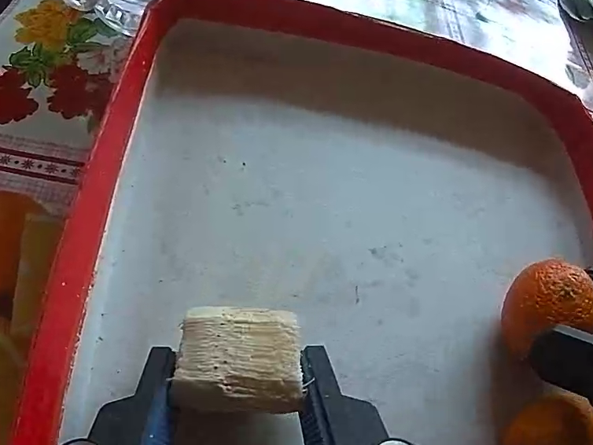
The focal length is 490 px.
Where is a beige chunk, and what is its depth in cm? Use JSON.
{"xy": [241, 354], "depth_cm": 10.5}
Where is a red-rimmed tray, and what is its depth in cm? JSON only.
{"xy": [275, 155], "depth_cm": 17.1}
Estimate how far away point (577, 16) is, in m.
0.284
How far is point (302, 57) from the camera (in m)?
0.190
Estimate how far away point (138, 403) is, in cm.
9.5
